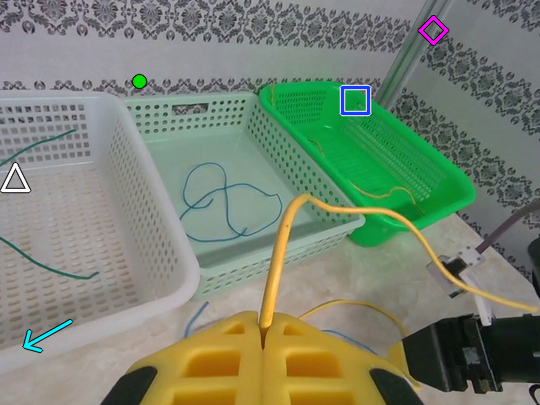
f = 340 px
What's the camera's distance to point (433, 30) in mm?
740 mm

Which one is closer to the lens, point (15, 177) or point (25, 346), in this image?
Point (25, 346)

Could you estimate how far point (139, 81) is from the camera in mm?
530 mm

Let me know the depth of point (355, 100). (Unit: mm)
740 mm

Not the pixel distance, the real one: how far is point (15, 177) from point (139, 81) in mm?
224 mm

